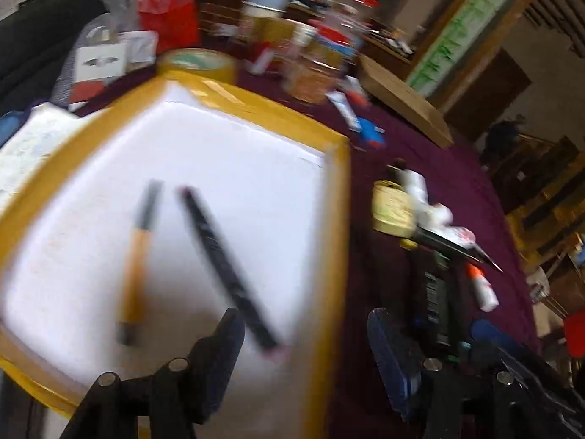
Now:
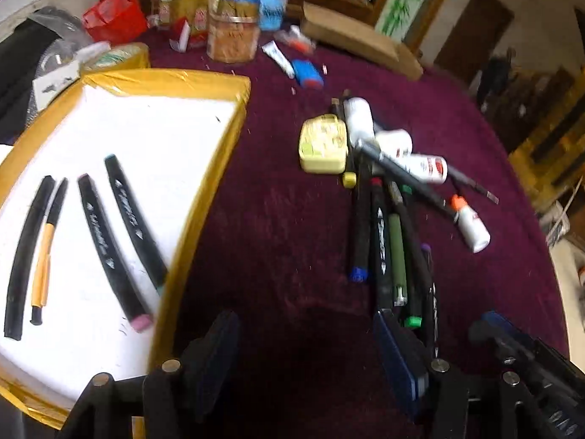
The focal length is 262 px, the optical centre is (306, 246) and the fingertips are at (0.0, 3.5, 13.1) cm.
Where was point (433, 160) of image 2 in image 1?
[462, 232]
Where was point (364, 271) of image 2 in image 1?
[421, 321]
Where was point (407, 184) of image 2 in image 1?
[446, 252]
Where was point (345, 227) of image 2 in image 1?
[403, 282]
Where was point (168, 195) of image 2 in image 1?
[280, 236]
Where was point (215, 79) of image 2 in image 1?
[316, 126]
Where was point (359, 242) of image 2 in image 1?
[417, 297]
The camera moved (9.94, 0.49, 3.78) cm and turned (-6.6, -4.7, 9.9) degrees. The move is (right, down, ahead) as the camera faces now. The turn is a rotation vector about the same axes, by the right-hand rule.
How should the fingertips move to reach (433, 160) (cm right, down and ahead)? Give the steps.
Match in image 1: (462, 232)
Lens distortion: too large to triangulate
Estimated depth: about 26.9 cm
Right of the camera: about 14.8 cm
Down from the camera: about -10.1 cm
From the fingertips = (right, down, depth) - fingertips = (14.8, -10.1, 26.9) - (0.0, 3.5, 13.1) = (14.8, -13.6, 13.8) cm
If I closed now, would that point be between the fingertips? no
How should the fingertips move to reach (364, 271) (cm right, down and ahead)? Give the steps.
Match in image 1: (421, 321)
Lens distortion: too large to triangulate
Estimated depth: about 19.8 cm
Right of the camera = (x - centre x) * depth / focal length = (364 - 306) * 19.8 / 262 = 4.4 cm
Down from the camera = (y - centre y) * depth / focal length = (271 - 246) * 19.8 / 262 = 1.9 cm
From the fingertips = (right, down, depth) - fingertips = (4.4, 1.9, 19.8) - (0.0, 3.5, 13.1) = (4.4, -1.6, 6.7) cm
If I closed now, would that point be between the fingertips? no
